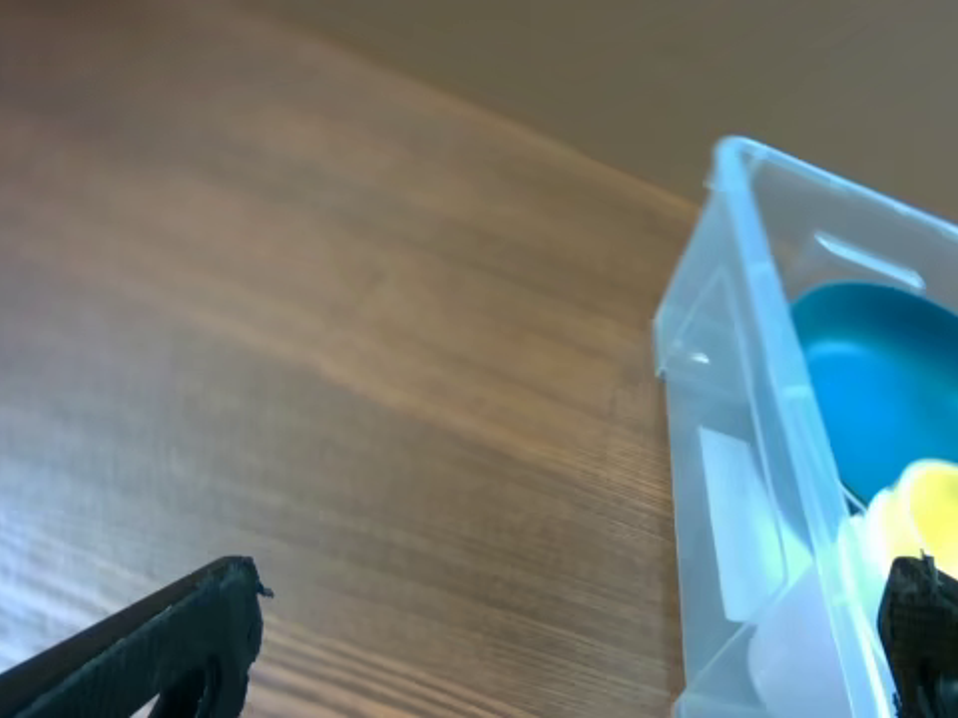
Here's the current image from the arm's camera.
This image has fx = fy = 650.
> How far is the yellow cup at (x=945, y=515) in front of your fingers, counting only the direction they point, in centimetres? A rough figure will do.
12 centimetres
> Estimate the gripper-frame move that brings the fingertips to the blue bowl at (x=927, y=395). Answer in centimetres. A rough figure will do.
right by 23 centimetres, down by 14 centimetres, forward by 31 centimetres
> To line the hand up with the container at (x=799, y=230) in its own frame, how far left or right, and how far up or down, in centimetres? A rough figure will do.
right by 15 centimetres, down by 4 centimetres
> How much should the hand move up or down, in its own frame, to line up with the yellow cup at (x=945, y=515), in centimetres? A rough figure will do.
down by 9 centimetres
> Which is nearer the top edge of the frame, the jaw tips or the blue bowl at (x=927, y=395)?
the blue bowl at (x=927, y=395)
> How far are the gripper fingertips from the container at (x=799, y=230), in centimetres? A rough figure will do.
39 centimetres
